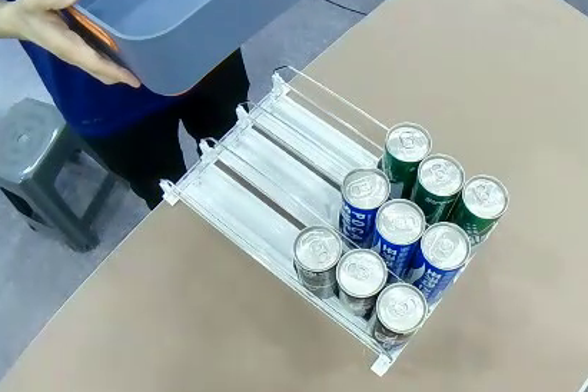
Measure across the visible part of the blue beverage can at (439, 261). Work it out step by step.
Real size ≈ 4.7 cm
Edge pixels: (418, 251), (459, 271)
Apparent size = sqrt((459 - 418)^2 + (271 - 251)^2) = 46 px
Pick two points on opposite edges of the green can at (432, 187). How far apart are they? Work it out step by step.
Real size ≈ 4.7 cm
Edge pixels: (416, 184), (459, 194)
Apparent size = sqrt((459 - 416)^2 + (194 - 184)^2) = 44 px
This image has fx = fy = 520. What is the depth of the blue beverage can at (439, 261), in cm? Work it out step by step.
Depth = focal length * real size / apparent size = 520 * 4.7 / 46 = 53.1 cm
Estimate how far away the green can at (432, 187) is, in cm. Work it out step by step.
Depth = focal length * real size / apparent size = 520 * 4.7 / 44 = 55.5 cm
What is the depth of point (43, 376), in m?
0.612
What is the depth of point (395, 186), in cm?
60.1
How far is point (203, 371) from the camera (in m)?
0.616
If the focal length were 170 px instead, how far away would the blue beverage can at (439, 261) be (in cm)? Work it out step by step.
Depth = focal length * real size / apparent size = 170 * 4.7 / 46 = 17.4 cm
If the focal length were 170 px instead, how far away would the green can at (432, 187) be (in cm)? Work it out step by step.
Depth = focal length * real size / apparent size = 170 * 4.7 / 44 = 18.2 cm
